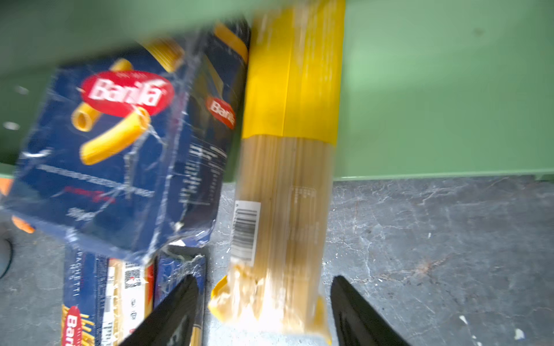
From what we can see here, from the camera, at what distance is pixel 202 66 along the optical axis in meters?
0.132

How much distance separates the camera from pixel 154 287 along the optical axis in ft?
0.972

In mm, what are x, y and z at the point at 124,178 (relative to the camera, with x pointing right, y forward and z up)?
(-96, 133, -4)

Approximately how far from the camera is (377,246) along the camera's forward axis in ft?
0.816

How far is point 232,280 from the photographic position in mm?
126

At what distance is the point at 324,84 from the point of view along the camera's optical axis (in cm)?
14.0

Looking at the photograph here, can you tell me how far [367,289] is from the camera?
0.796ft

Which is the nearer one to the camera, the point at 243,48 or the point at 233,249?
the point at 233,249

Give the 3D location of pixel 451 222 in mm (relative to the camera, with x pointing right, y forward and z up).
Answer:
(227, 235, -56)

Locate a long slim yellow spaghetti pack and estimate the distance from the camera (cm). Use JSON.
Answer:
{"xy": [288, 179], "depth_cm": 13.4}

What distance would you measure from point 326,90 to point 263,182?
7.7 centimetres

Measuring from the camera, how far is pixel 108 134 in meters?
0.146

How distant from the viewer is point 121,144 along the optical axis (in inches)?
5.58

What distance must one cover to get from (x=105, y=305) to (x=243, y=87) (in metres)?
0.358

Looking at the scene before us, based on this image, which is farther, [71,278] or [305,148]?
[71,278]

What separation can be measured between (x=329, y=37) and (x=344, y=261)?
9.40 inches

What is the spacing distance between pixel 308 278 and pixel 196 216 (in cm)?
8.2

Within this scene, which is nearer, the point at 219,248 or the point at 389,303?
the point at 389,303
